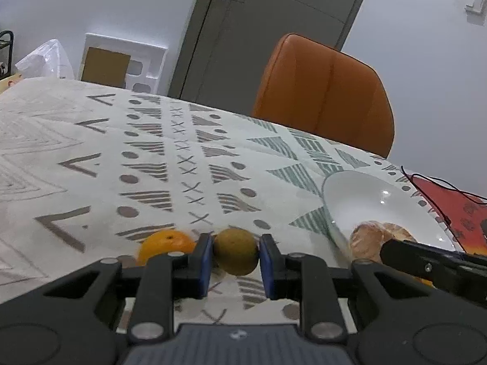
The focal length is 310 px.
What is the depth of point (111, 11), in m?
1.360
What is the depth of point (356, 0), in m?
1.523
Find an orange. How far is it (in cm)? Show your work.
Pixel: (161, 242)
Edge pixels: (139, 251), (190, 237)
Size in the image = √((190 - 139)² + (251 - 237)²) = 53 px
True size ≈ 3.6 cm
Distance = focal length × true size / size in the image = 310 × 3.6 / 53 = 21.1 cm
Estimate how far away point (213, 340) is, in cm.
5.6
